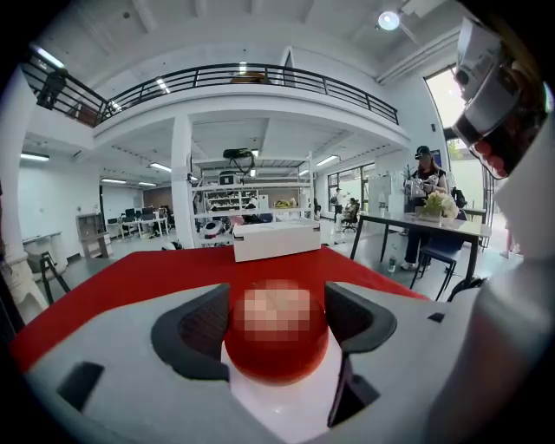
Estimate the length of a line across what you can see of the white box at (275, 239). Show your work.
True size ≈ 24.6 cm
Endpoints: (233, 244), (319, 234)
Size in the image = √((319 − 233)² + (244 − 234)²) = 87 px
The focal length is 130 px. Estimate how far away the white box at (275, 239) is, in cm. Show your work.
Depth = focal length × true size / size in the image = 130 × 24.6 / 87 = 36.8 cm
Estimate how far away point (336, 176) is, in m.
5.56
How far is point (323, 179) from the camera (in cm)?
588.8
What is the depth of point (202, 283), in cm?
23.5
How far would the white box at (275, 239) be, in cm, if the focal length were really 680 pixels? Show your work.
Depth = focal length × true size / size in the image = 680 × 24.6 / 87 = 192.3 cm
